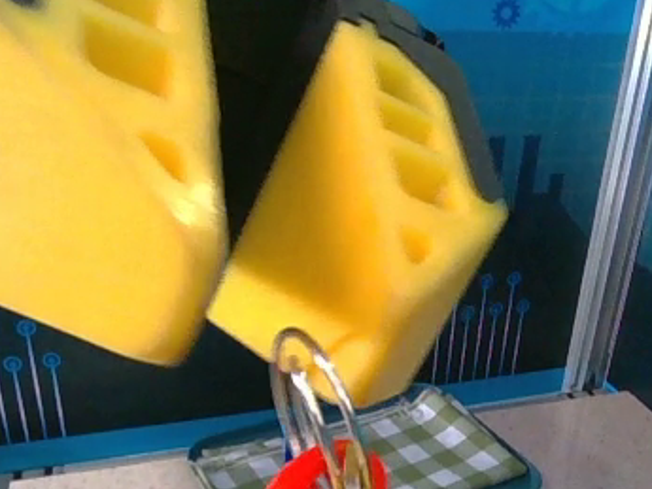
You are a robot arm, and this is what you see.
- Measure how far the aluminium post at (649, 136) and the surface at (246, 42) are from each other.
- 0.779 meters
- In this picture, how far from the camera is the aluminium post at (649, 136)?
- 0.819 meters
- When you look at this picture and think about how far things are from the camera, which would you say is nearer, the surface at (120, 244) or the surface at (316, 235)?
- the surface at (120, 244)
- Kindly provide the distance between the surface at (494, 218) and the surface at (34, 23).
- 0.065 meters
- I'm checking: the surface at (246, 42) further than 0.2 meters from the camera?
- no
- In this picture, how far from the camera is the surface at (34, 23)?
- 0.078 meters
